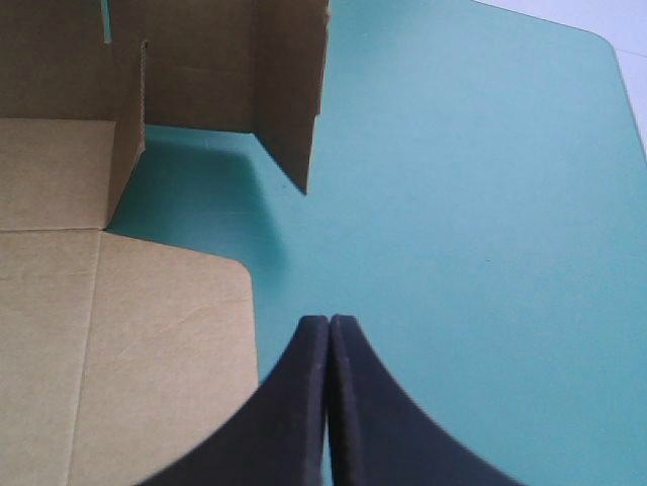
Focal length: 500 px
- Could you tell me how far apart point 470,319 and point 156,343 really are? In m, please.
- 0.21 m.
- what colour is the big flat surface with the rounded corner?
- Teal / blue-green
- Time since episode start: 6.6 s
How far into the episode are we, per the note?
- We're 6.6 s into the episode.
- What's the camera's distance to point 284,385? In m, please.
- 0.09 m.
- Distance of the teal-green cover near 476,203 relative to the point near 111,343? In m, please.
- 0.30 m.
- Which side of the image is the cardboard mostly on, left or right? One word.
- Left
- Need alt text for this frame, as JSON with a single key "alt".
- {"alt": "Wrist camera view of folded cardboard panels and the tip of a dark gripper"}
- point 156,343 vs the teal-green cover near 476,203, which is further away
- The teal-green cover near 476,203.
